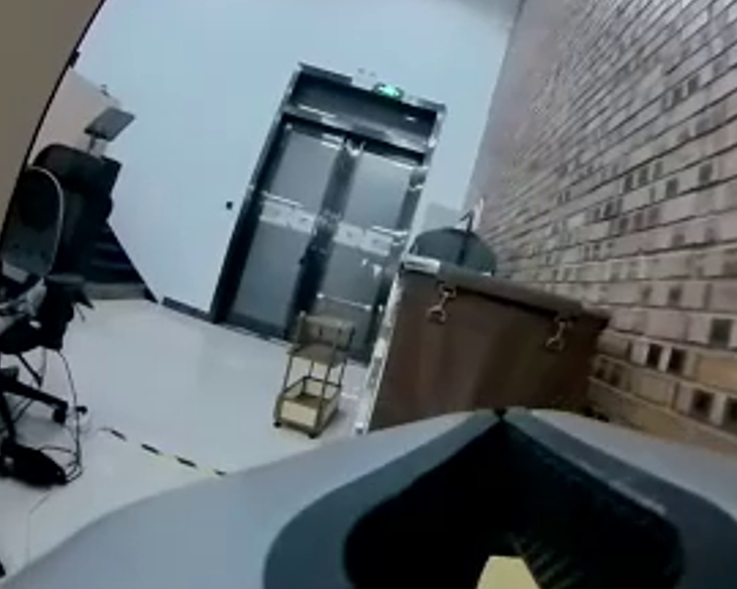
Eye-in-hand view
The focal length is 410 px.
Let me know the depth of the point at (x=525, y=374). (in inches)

28.3 inches

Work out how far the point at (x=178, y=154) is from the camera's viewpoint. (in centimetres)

426.2 centimetres

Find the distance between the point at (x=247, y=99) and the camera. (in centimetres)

418.9 centimetres

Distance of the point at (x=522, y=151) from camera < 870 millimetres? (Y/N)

N

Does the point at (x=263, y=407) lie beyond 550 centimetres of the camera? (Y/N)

N

